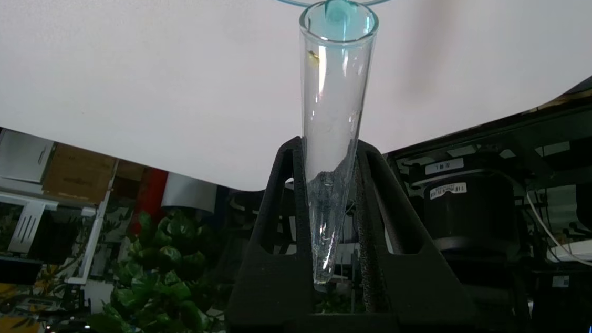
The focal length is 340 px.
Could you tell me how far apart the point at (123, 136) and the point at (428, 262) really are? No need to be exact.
approx. 0.36m
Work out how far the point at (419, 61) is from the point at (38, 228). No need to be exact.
approx. 2.79m
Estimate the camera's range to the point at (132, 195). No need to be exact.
approx. 3.32m
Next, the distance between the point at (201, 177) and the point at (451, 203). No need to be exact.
approx. 0.32m
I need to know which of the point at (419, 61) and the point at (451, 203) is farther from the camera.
the point at (451, 203)
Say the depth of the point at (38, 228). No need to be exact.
approx. 2.28m
